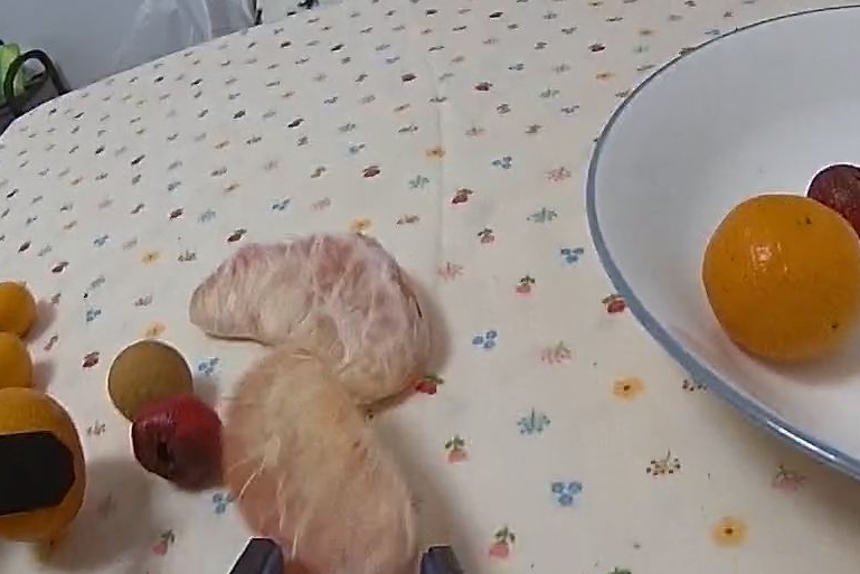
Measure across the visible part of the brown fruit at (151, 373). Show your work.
Actual size ≈ 2.5 cm
Endpoints: (109, 392), (185, 360)
Size in the image = √((185 − 109)² + (392 − 360)²) = 82 px
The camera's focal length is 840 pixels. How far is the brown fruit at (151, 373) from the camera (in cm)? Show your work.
Depth = focal length × actual size / size in the image = 840 × 2.5 / 82 = 25.6 cm
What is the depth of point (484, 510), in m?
0.19
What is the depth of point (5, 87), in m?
1.67
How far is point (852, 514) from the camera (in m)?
0.15
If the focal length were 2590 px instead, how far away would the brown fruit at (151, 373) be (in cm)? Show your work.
Depth = focal length × actual size / size in the image = 2590 × 2.5 / 82 = 79.0 cm
